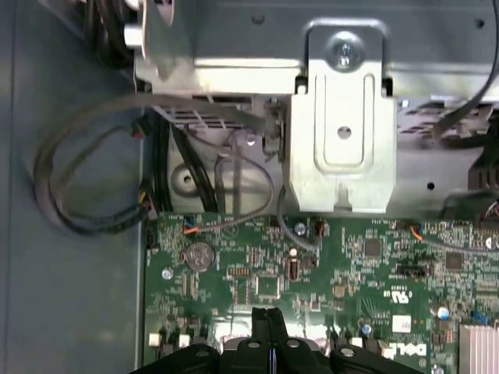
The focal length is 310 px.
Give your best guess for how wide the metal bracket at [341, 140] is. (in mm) 47 mm wide.
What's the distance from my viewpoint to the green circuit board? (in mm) 218 mm from the camera.
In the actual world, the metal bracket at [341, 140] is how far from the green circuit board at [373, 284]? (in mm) approx 129 mm
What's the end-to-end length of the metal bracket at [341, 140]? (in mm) Maybe 81 mm.
